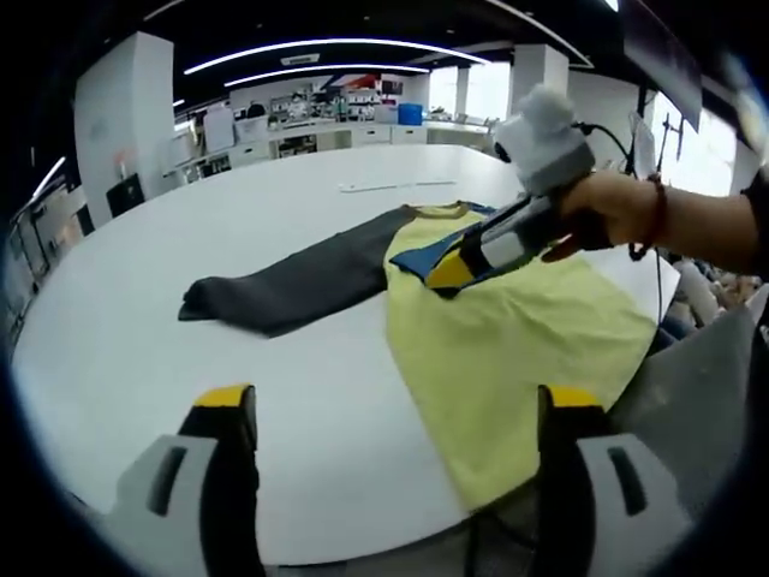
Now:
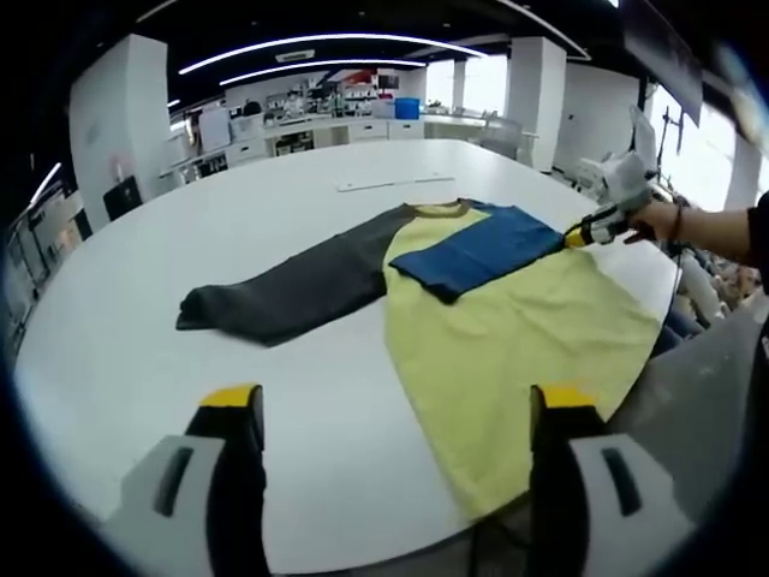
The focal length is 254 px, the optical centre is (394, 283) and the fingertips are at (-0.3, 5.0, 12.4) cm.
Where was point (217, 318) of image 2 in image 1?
[219, 309]
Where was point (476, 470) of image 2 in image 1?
[475, 461]
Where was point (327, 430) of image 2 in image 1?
[325, 420]
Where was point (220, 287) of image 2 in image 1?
[222, 280]
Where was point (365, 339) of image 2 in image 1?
[366, 332]
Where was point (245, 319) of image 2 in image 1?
[247, 310]
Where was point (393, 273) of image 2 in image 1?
[394, 269]
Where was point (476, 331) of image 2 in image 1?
[474, 325]
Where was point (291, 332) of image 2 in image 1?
[293, 323]
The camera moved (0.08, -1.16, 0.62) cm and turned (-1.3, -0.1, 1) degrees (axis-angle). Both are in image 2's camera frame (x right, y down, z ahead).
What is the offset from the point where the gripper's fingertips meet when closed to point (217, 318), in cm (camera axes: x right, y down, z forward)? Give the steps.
Same point in image 1: (219, 309)
Lens distortion: too large to triangulate
Depth ≈ 22.9 cm
Right of the camera ≈ -19.7 cm
Down from the camera ≈ 3.9 cm
From the fingertips = (right, down, depth) − fingertips = (-19.7, 3.9, 22.9) − (-0.3, 5.0, 12.4) = (-19.4, -1.1, 10.5) cm
Between the fingers? no
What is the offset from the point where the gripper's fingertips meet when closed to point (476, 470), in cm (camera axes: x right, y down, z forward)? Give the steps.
Same point in image 1: (475, 461)
Lens distortion: too large to triangulate
Depth ≈ 13.8 cm
Right of the camera ≈ 5.9 cm
Down from the camera ≈ 13.4 cm
From the fingertips = (right, down, depth) − fingertips = (5.9, 13.4, 13.8) − (-0.3, 5.0, 12.4) = (6.2, 8.4, 1.4) cm
Between the fingers? no
